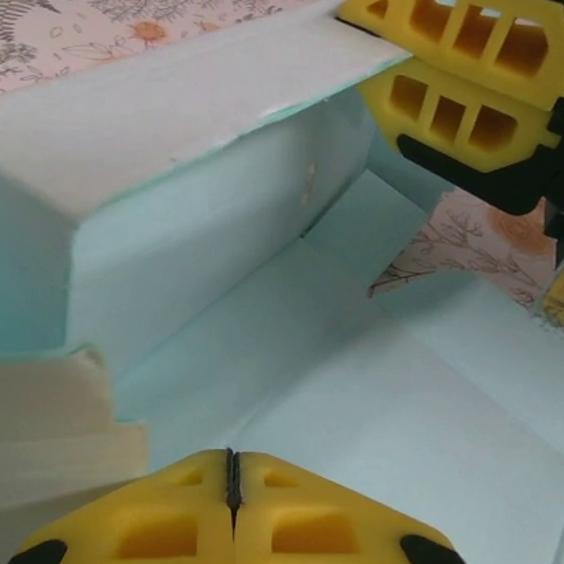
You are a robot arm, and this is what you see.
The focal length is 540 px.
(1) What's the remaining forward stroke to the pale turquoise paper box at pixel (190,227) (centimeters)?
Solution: Approx. 8.2 centimeters
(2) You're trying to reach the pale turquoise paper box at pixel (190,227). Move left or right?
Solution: Left
